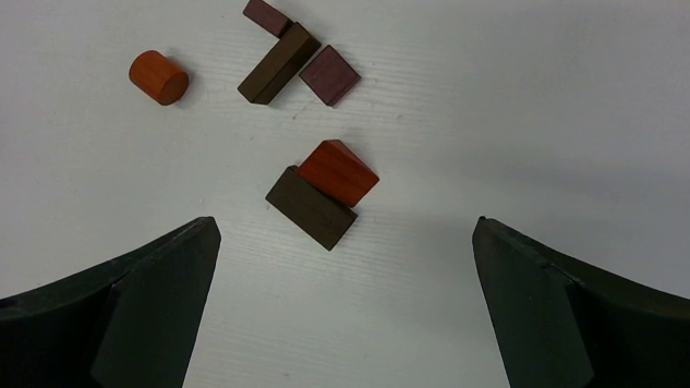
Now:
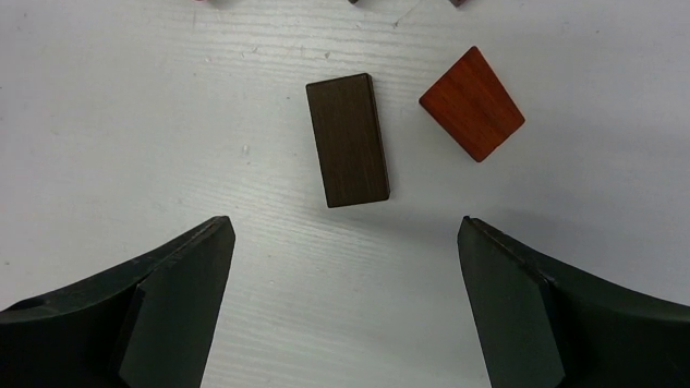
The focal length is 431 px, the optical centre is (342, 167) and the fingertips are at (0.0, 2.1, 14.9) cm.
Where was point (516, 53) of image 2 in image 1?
[371, 135]
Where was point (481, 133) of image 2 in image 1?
[346, 190]
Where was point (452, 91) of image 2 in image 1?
[316, 166]
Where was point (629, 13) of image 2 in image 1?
[438, 109]
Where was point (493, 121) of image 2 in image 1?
[353, 182]
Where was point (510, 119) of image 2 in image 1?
[367, 179]
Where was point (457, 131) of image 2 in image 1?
[327, 189]
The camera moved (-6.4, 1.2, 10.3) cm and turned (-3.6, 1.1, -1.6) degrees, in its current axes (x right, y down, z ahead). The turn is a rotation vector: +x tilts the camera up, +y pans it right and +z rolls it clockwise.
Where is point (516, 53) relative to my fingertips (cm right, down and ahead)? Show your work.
Same point in image 1: (371, 135)
Lens distortion: small
With the camera's turn undone = (371, 135) rotated by (3.6, -1.1, 1.6) degrees = (364, 108)
Parallax in x = 364 − 516 = -152 px
Pixels from centre = 364 − 342 = 22 px
Depth = (focal length × move right − pixels from centre × move ahead) ÷ parallax = (431 × (-6.4) − 22 × 10.3) ÷ (-152) = (-2758.4 − 226.6) ÷ (-152) = -2985 ÷ (-152) = 19.6 cm
Right of the camera = (x − centre x) × depth ÷ focal length = (516 − 342) × 19.6 ÷ 431 = 7.9 cm
Down from the camera = (y − centre y) × depth ÷ focal length = (53 − 167) × 19.6 ÷ 431 = -5.2 cm
Offset = (right, down, depth) − fingertips = (7.9, -5.2, 19.6) − (0.0, 2.1, 14.9) = (7.9, -7.3, 4.7) cm
Would closing now pinch that exact spot? no
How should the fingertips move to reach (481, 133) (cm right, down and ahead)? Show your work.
Same point in image 1: (346, 190)
Lens distortion: small
With the camera's turn undone = (346, 190) rotated by (3.6, -1.1, 1.6) degrees = (337, 163)
Parallax in x = 337 − 481 = -144 px
Pixels from centre = 337 − 342 = -5 px
Depth = (focal length × move right − pixels from centre × move ahead) ÷ parallax = (431 × (-6.4) − (-5) × 10.3) ÷ (-144) = (-2758.4 − (-51.5)) ÷ (-144) = -2706.9 ÷ (-144) = 18.8 cm
Right of the camera = (x − centre x) × depth ÷ focal length = (481 − 342) × 18.8 ÷ 431 = 6.1 cm
Down from the camera = (y − centre y) × depth ÷ focal length = (133 − 167) × 18.8 ÷ 431 = -1.5 cm
Offset = (right, down, depth) − fingertips = (6.1, -1.5, 18.8) − (0.0, 2.1, 14.9) = (6.1, -3.6, 3.9) cm
Would closing now pinch that exact spot? no
